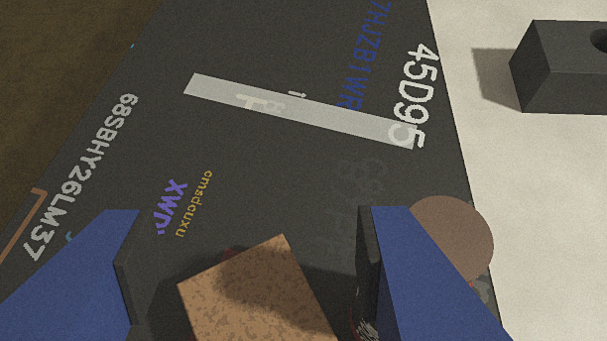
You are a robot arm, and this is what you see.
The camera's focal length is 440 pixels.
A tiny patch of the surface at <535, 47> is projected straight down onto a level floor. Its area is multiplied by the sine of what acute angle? Approximately 0 degrees
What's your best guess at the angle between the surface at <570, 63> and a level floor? Approximately 0 degrees
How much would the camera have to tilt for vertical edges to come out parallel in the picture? Approximately 61 degrees
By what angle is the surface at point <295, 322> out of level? Approximately 0 degrees
